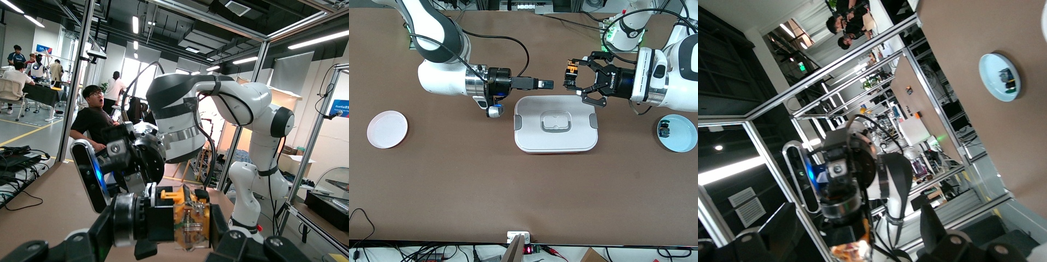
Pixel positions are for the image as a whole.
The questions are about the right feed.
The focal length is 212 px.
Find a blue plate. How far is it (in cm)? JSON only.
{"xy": [999, 77], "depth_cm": 69.4}
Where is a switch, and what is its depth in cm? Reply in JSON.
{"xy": [1010, 84], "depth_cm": 67.8}
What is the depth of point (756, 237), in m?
0.11
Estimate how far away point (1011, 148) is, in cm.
92.3
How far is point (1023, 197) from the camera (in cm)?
106.9
